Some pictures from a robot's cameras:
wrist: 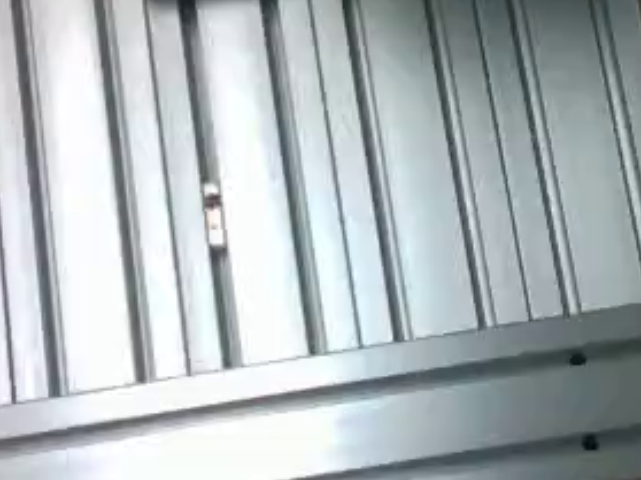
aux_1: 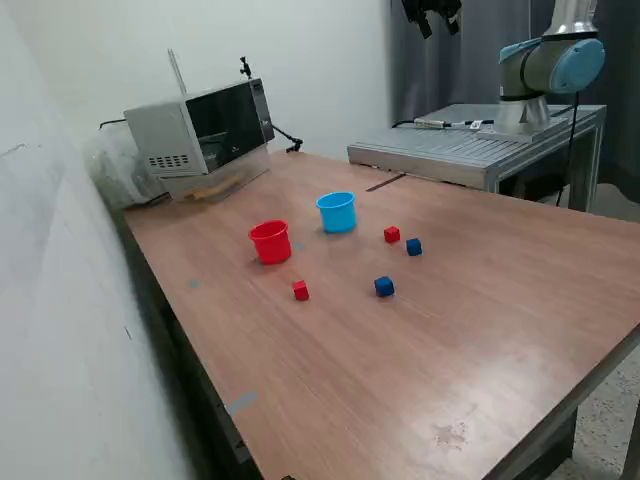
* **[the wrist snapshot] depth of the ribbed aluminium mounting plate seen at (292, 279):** 0.497 meters
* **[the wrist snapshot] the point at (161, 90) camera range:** 0.517 meters
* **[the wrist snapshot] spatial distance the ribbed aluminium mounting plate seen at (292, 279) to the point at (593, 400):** 0.114 meters
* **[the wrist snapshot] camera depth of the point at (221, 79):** 0.516 meters
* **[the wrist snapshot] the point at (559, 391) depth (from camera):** 0.480 meters
